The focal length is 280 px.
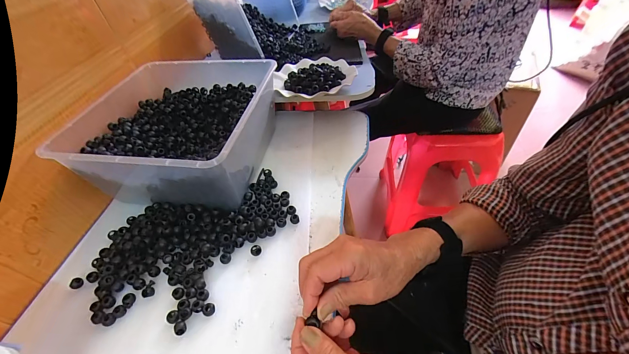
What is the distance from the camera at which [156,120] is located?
569 millimetres

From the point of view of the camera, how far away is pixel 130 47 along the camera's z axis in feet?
1.90

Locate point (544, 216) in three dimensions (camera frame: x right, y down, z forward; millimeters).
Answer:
(289, 50, 345)

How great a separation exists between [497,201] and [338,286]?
0.23 m

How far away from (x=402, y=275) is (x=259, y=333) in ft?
0.62

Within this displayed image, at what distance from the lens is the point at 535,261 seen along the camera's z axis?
12.19 inches

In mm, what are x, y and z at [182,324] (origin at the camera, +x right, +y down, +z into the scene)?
(-165, 184, 344)

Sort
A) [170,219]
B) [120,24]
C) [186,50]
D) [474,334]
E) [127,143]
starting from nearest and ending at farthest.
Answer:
1. [474,334]
2. [170,219]
3. [127,143]
4. [120,24]
5. [186,50]

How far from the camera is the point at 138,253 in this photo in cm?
41.2

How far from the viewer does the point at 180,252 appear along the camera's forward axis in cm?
41.8

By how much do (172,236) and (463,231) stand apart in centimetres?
41.1

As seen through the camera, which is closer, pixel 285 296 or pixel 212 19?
pixel 285 296

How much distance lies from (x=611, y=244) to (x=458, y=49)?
524mm

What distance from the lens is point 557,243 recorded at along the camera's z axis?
30.5cm

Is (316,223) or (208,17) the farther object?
(208,17)

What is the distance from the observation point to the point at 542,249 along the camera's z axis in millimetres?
313

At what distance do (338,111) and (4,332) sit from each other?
67.1 cm

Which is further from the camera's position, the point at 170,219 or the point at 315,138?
the point at 315,138

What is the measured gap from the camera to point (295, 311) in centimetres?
35.2

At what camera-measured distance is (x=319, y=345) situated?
0.26 metres

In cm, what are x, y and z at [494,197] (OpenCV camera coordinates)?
(22.9, 2.6, 35.0)

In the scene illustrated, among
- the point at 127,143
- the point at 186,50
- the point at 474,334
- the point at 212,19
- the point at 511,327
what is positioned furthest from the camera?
the point at 186,50

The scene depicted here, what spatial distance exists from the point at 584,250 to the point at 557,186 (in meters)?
0.07
